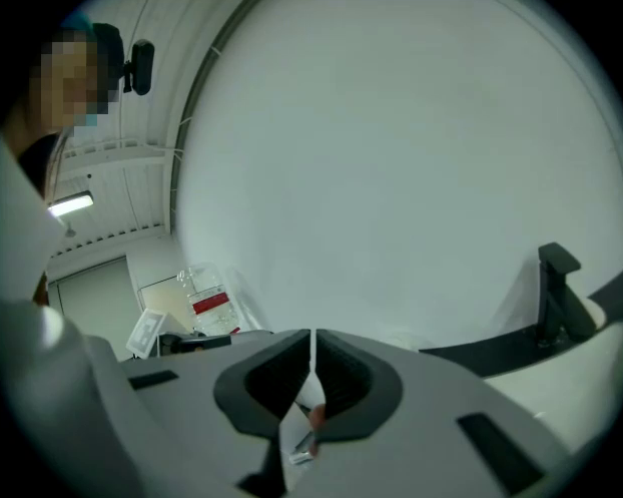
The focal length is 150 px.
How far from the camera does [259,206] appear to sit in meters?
0.51

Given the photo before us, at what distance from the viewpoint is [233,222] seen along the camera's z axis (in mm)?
659

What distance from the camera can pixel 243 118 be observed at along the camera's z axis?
46.5 cm

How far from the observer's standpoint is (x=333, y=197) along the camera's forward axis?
33.8 cm

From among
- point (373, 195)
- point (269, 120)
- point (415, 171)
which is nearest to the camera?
point (415, 171)

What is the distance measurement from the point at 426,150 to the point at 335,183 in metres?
0.20

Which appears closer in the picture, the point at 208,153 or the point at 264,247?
the point at 264,247

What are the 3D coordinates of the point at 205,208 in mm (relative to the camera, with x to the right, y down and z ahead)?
(-704, -269, 877)

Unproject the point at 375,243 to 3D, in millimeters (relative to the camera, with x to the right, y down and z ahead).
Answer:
(134, -11, 304)

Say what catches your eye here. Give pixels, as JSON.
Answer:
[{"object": "faucet", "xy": [556, 288]}]

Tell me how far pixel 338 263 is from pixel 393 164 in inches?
9.80

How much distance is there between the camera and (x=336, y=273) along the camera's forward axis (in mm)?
383

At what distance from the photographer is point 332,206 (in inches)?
13.58

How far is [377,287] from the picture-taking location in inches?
12.67

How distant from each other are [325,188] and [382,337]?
40.2 cm

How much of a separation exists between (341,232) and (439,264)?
21.6cm

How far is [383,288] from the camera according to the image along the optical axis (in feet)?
1.03

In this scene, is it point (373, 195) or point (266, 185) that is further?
point (266, 185)
